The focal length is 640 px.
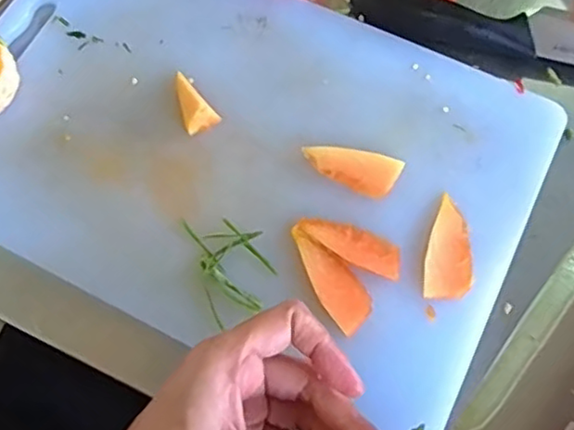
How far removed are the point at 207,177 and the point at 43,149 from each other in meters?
0.10

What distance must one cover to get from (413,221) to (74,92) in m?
0.22

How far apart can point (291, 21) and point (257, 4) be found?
0.085 ft

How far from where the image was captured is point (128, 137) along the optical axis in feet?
1.27

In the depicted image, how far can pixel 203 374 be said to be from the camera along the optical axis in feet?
0.87

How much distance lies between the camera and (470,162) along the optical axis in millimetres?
377

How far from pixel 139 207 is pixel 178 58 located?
0.340ft

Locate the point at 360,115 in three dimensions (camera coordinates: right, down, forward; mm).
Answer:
(44, -61, 387)

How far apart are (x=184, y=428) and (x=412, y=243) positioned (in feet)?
0.54

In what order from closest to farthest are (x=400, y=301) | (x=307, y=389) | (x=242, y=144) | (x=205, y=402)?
1. (x=205, y=402)
2. (x=307, y=389)
3. (x=400, y=301)
4. (x=242, y=144)

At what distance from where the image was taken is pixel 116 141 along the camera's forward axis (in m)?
0.39

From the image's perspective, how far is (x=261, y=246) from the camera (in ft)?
1.18

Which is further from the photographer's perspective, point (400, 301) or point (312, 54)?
point (312, 54)

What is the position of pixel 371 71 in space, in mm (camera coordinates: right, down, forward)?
(52, -90, 398)

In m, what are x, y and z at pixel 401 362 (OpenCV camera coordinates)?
(0.059, 0.076, 0.336)

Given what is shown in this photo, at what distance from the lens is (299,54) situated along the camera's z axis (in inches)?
15.87

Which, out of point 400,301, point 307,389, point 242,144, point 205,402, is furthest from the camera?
point 242,144

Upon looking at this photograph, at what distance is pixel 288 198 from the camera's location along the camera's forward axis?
368mm

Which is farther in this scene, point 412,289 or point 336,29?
point 336,29

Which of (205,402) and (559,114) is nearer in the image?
(205,402)

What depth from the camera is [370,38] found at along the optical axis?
16.02 inches

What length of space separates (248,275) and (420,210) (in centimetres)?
10.4

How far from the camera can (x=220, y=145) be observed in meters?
0.38
